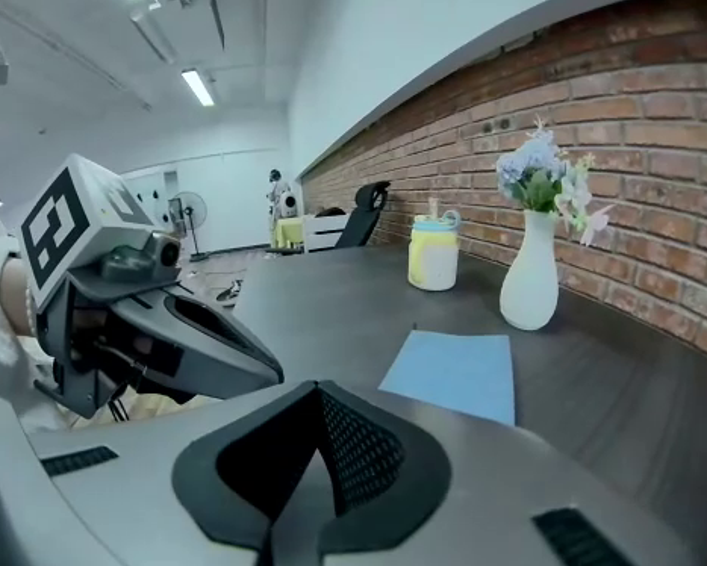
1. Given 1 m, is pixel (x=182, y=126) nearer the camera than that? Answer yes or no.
no
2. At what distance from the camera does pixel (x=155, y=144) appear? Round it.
3.1 m
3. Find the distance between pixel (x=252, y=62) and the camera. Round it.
2.2 m
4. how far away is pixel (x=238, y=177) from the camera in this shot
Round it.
3.9 m
